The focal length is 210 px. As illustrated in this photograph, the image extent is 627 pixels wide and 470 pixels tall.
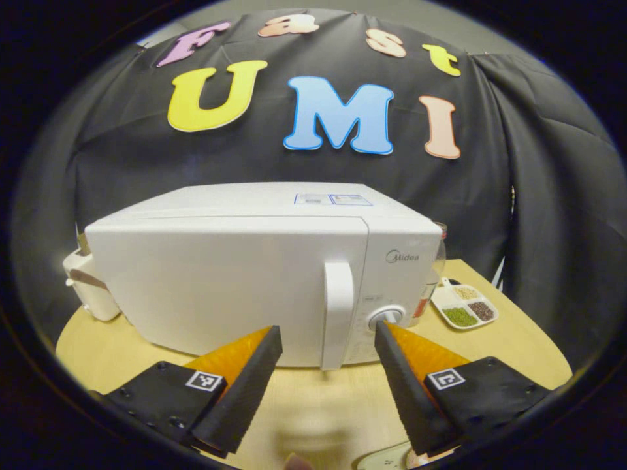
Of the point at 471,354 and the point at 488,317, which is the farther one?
the point at 488,317

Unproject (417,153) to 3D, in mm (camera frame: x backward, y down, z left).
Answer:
(-632, -337, -371)

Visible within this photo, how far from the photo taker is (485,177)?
644 millimetres

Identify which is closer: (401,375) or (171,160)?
(401,375)

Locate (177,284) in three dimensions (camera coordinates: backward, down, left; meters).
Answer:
(-0.181, 0.058, 0.145)

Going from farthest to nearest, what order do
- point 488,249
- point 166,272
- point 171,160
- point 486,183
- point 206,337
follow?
point 488,249 → point 486,183 → point 171,160 → point 206,337 → point 166,272

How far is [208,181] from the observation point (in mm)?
605

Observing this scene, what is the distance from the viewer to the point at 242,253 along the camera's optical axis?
169mm

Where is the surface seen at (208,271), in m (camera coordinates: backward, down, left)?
(-0.175, 0.038, 0.098)

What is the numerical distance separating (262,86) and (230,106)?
0.409ft

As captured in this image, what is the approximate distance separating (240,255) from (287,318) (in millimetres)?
92

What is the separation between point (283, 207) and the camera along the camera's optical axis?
0.207 m

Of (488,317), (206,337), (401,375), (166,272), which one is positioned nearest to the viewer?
(401,375)

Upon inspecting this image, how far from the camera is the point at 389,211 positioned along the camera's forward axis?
0.210 meters

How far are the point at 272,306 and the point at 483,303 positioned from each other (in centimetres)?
50.0

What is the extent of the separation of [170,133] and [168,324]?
0.662 meters

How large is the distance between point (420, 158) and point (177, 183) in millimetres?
856

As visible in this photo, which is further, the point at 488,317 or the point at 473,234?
the point at 473,234

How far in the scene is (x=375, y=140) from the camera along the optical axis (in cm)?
61.2

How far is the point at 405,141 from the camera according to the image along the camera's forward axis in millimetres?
618

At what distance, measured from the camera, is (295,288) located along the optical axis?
0.184m

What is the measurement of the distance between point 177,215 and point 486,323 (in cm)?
57.7

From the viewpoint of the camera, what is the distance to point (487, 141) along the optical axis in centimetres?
59.3
